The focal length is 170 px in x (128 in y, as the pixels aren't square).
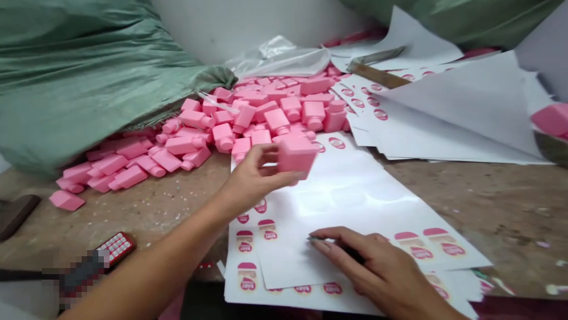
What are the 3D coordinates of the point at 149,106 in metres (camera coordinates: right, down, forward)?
(-0.308, -0.170, 0.345)

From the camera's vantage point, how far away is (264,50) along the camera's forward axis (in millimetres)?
870

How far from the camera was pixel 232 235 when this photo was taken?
257mm

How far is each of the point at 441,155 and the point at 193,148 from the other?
18.43 inches

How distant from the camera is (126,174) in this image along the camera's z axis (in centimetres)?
33.2

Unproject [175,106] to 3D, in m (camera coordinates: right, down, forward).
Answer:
(-0.271, -0.186, 0.395)

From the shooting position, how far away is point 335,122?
1.462 feet

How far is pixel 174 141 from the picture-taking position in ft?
1.13

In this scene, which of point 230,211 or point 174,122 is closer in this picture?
point 230,211

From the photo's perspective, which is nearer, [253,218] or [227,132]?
[253,218]

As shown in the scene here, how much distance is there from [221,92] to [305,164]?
38.8cm

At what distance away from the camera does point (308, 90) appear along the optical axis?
522 mm

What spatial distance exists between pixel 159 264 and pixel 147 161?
0.33 meters

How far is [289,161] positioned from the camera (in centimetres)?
21.5

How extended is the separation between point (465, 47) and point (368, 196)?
0.61 m

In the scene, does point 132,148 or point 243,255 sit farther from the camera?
point 132,148

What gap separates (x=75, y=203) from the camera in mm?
275

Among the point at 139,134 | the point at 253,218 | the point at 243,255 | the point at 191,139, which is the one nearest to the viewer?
the point at 243,255

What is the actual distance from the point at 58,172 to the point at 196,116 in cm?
42.0

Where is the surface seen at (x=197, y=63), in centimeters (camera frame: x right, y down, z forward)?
(-35.3, -53.0, 67.3)

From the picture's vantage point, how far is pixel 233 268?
22.4cm

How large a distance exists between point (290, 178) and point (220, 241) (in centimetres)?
19.0

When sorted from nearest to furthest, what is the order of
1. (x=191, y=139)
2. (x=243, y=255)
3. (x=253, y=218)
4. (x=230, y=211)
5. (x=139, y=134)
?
(x=230, y=211) < (x=243, y=255) < (x=253, y=218) < (x=191, y=139) < (x=139, y=134)
